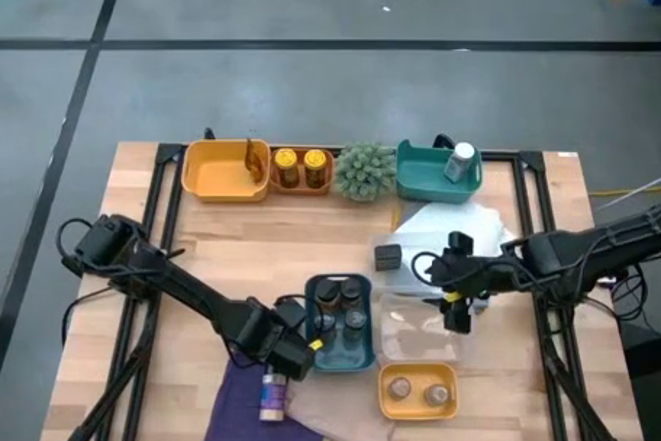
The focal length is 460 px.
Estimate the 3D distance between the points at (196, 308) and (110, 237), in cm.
16.3
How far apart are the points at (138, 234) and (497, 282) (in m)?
0.539
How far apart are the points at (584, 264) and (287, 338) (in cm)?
57.8
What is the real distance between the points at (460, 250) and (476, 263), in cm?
14.8
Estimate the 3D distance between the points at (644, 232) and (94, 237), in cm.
80.2
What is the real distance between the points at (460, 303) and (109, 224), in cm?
58.6
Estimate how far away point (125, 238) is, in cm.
69.3
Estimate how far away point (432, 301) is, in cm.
86.2
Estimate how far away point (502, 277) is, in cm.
70.3
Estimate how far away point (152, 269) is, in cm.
65.6
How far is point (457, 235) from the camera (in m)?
0.845
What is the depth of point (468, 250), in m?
0.849
